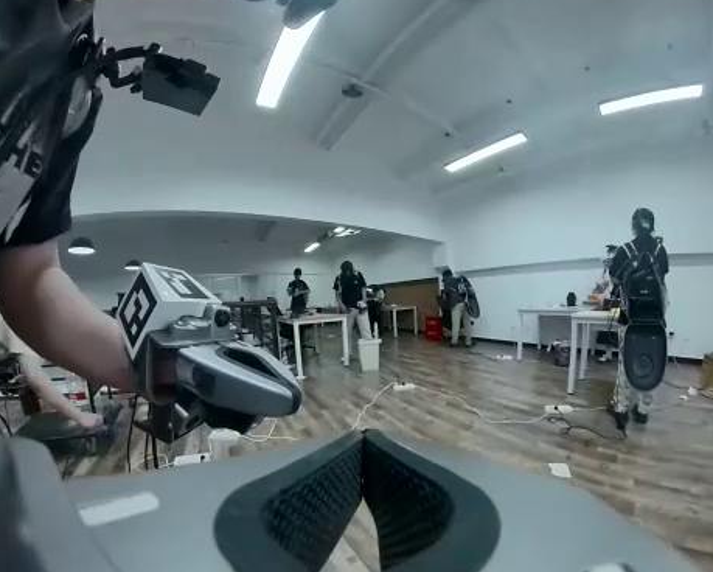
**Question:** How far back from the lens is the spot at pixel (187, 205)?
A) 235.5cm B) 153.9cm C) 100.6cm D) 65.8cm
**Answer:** A

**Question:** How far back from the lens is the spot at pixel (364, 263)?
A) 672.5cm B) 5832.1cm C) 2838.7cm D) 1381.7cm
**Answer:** A

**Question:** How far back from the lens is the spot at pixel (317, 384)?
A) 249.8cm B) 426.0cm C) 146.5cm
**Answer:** A

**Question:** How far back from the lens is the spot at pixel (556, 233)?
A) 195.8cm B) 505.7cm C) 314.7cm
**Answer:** C

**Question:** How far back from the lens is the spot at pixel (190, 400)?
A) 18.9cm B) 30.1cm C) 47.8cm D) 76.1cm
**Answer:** A

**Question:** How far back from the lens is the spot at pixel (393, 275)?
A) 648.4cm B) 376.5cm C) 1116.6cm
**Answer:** A

